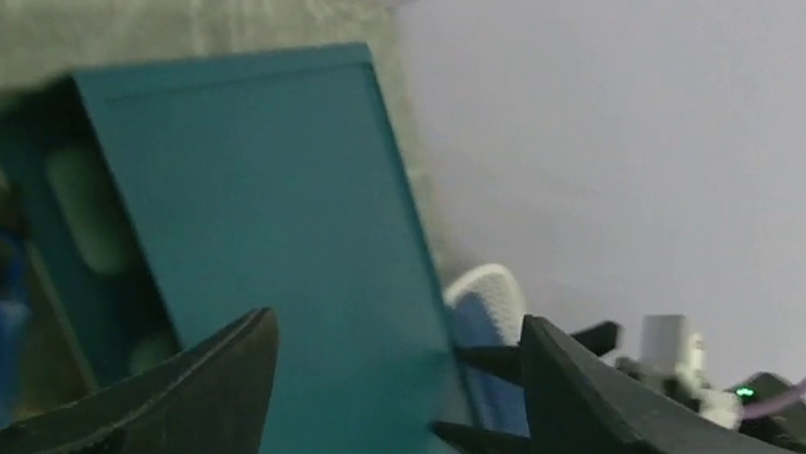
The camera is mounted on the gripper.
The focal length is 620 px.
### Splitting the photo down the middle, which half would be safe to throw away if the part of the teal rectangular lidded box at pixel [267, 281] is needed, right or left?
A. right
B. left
A

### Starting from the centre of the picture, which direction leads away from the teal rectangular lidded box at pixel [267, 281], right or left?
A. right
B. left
A

